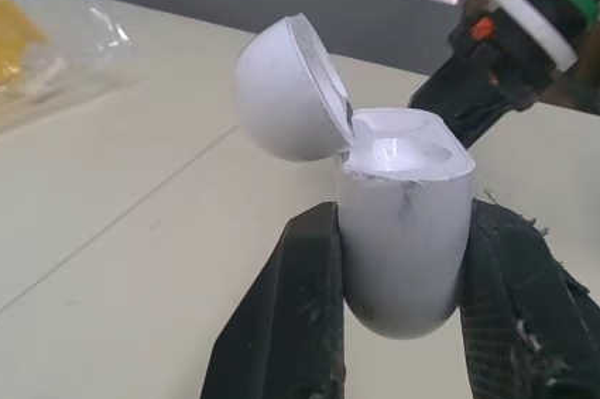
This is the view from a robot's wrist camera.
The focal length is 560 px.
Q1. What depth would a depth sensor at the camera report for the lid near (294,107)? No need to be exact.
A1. 8 cm

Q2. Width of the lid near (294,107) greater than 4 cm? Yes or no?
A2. No

